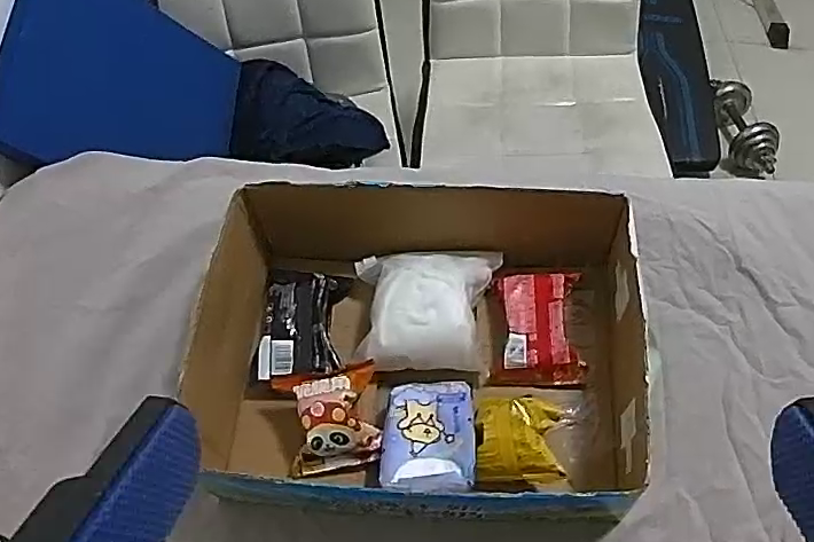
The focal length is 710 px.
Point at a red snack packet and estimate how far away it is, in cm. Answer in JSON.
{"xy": [537, 351], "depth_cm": 57.9}
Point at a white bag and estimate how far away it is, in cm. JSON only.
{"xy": [422, 320], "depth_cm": 57.6}
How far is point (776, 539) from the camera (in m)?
0.50
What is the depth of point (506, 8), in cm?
127.1
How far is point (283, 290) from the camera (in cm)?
62.7
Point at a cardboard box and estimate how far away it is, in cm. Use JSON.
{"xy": [320, 227], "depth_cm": 63.6}
